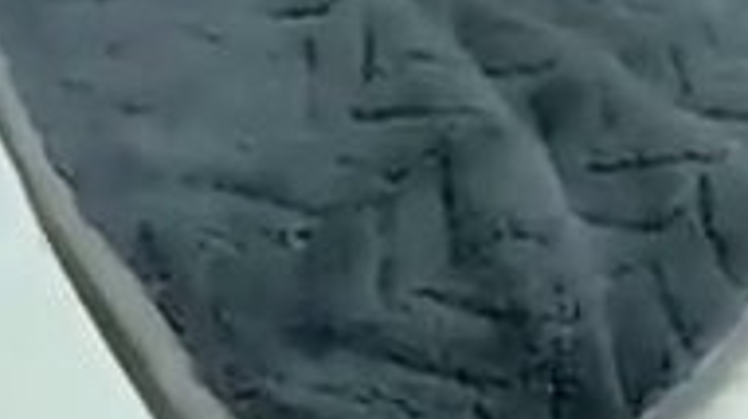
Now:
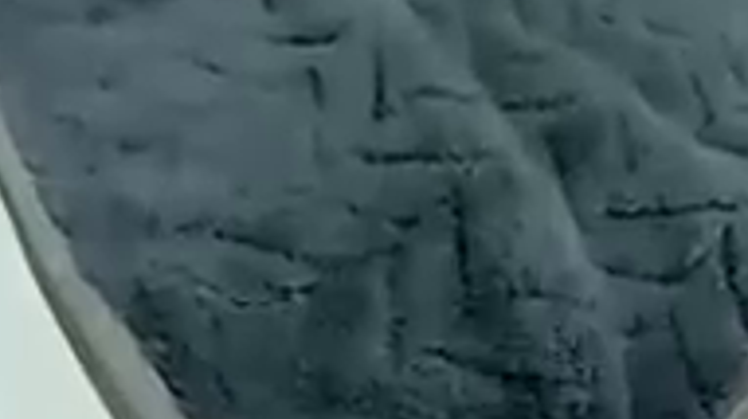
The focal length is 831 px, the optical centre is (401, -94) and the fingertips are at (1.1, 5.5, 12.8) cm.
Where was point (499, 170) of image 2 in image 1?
[484, 125]
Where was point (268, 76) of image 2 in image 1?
[264, 45]
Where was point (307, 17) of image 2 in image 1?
out of view
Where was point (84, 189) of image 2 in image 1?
[88, 145]
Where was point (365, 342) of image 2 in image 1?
[359, 282]
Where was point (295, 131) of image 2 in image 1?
[290, 93]
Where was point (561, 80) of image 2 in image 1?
[543, 49]
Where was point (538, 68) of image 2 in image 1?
[520, 37]
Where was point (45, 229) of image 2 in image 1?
[50, 181]
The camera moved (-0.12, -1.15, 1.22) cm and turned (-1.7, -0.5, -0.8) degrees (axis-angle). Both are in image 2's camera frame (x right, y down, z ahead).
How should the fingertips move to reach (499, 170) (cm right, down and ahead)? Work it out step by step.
Same point in image 1: (484, 125)
Lens distortion: small
With the camera's turn undone = (484, 125) rotated by (1.7, 0.5, 0.8) degrees = (488, 100)
Disparity in y = 100 - 170 = -70 px
Pixels from centre = 100 - (-94) = 194 px
Depth = (focal length × move down - pixels from centre × move ahead) / disparity = (831 × (-1.15) - 194 × 1.22) / (-70) = (-955.65 - 236.68) / (-70) = -1192.33 / (-70) = 17.0 cm
Right of the camera ≈ 2.1 cm
Down from the camera ≈ 5.6 cm
From the fingertips = (right, down, depth) - fingertips = (2.1, 5.6, 17.0) - (1.1, 5.5, 12.8) = (1.0, 0.1, 4.2) cm
Between the fingers? no
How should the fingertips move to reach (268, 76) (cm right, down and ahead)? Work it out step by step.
Same point in image 1: (264, 45)
Lens distortion: small
With the camera's turn undone = (264, 45) rotated by (1.7, 0.5, 0.8) degrees = (270, 18)
Disparity in y = 18 - 76 = -58 px
Pixels from centre = 18 - (-94) = 112 px
Depth = (focal length × move down - pixels from centre × move ahead) / disparity = (831 × (-1.15) - 112 × 1.22) / (-58) = (-955.65 - 136.64) / (-58) = -1092.29 / (-58) = 18.8 cm
Right of the camera = (x - centre x) × depth / focal length = (268 - 401) × 18.8 / 831 = -3.0 cm
Down from the camera = (y - centre y) × depth / focal length = (76 - (-94)) × 18.8 / 831 = 3.8 cm
From the fingertips = (right, down, depth) - fingertips = (-3.0, 3.8, 18.8) - (1.1, 5.5, 12.8) = (-4.1, -1.7, 6.0) cm
Between the fingers? no
